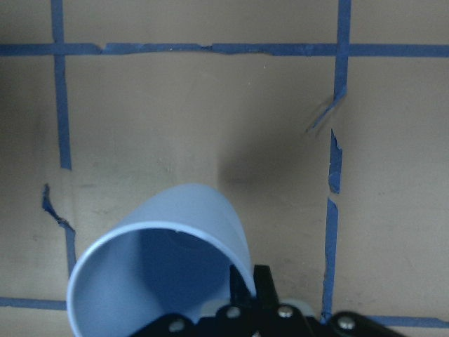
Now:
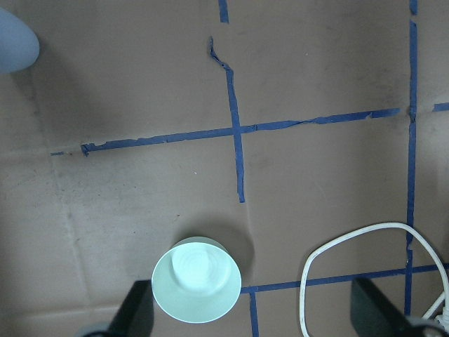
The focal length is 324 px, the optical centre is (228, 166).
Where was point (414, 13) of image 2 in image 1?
[336, 192]
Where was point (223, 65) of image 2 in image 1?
[60, 224]
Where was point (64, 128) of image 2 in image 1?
out of view
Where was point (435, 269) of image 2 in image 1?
out of view
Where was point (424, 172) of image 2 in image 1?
out of view
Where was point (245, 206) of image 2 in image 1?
out of view
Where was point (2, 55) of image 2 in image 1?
out of view
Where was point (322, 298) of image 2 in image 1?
out of view
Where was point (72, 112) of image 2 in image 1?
out of view
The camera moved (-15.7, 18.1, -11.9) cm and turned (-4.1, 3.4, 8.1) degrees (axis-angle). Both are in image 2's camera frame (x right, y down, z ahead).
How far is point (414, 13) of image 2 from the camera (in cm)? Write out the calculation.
Same point in image 1: (336, 192)
Lens distortion: small
Corrected for the turn = (336, 192) rotated by (4.1, -3.4, -8.1) degrees = (316, 155)
Disparity in y = 155 - 13 = 142 px
Pixels from centre = 155 - 166 = -11 px
Depth = (focal length × move down - pixels from centre × move ahead) / disparity = (324 × 18.1 - (-11) × (-11.9)) / 142 = (5864.4 - 130.9) / 142 = 5733.5 / 142 = 40.4 cm
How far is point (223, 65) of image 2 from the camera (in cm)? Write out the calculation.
Same point in image 1: (60, 224)
Lens distortion: small
Corrected for the turn = (60, 224) rotated by (4.1, -3.4, -8.1) degrees = (46, 227)
Disparity in x = 46 - 223 = -177 px
Pixels from centre = 46 - 228 = -182 px
Depth = (focal length × move right - pixels from centre × move ahead) / disparity = (324 × (-15.7) - (-182) × (-11.9)) / (-177) = (-5086.8 - 2165.8) / (-177) = -7252.6 / (-177) = 41.0 cm
